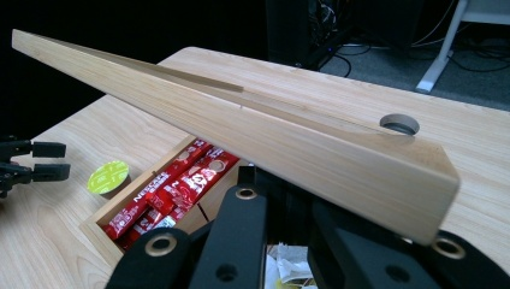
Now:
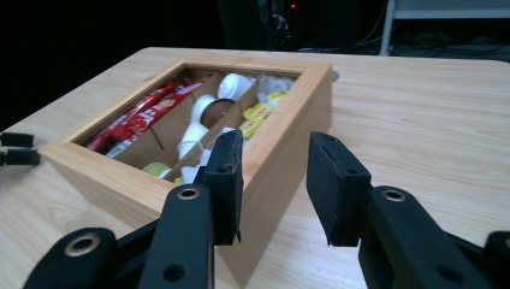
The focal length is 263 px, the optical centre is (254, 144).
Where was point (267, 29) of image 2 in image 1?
[314, 21]
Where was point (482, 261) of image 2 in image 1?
on the gripper
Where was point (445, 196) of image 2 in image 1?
out of view
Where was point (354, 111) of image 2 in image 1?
hidden
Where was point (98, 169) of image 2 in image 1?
hidden
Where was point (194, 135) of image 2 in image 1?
hidden
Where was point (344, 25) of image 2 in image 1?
[401, 25]
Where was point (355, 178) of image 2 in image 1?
on the gripper
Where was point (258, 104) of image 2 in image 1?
hidden
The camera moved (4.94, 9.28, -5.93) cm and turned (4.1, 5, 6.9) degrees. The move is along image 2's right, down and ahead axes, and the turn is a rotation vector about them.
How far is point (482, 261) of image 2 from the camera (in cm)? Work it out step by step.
In image 1: it moves with the camera, so can't triangulate
Estimated depth ~ 5.8 cm
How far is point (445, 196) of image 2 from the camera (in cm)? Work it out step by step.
In image 1: out of view, so can't triangulate
Estimated depth ~ 24.1 cm
